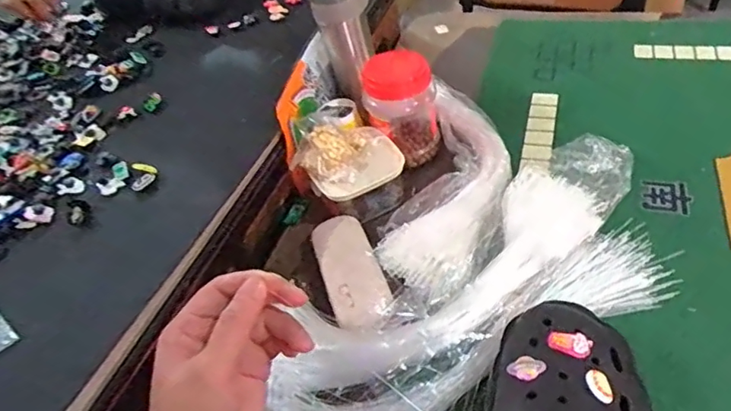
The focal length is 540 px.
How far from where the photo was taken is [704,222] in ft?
1.890

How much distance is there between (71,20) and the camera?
3.201ft

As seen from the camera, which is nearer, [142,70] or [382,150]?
[382,150]

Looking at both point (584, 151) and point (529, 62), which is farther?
point (529, 62)

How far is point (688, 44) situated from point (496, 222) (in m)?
0.503

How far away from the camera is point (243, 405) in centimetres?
33.3

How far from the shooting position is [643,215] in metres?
0.597

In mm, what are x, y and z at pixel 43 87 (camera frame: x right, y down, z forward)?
(-443, -166, 806)

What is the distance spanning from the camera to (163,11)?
874 millimetres

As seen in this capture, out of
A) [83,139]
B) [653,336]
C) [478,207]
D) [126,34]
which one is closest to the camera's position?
[653,336]

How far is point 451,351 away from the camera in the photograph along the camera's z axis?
1.624 ft

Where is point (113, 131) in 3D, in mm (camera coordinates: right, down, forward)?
(-309, -95, 713)

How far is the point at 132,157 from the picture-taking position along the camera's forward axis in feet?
2.148

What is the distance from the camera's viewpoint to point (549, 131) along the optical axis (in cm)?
73.4

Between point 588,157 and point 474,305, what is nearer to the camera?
point 474,305

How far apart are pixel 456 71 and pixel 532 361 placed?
0.643 m

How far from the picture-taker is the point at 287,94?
0.662m

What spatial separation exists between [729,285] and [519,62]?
48.7 cm

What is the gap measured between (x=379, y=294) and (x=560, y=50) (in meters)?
0.554

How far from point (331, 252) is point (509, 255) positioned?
0.193 metres

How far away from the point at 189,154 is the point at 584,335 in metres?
0.471

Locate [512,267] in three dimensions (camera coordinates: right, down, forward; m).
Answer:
(0.157, 0.065, 0.560)

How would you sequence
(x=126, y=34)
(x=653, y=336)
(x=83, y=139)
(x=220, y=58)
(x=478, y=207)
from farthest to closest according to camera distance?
(x=126, y=34), (x=220, y=58), (x=83, y=139), (x=478, y=207), (x=653, y=336)
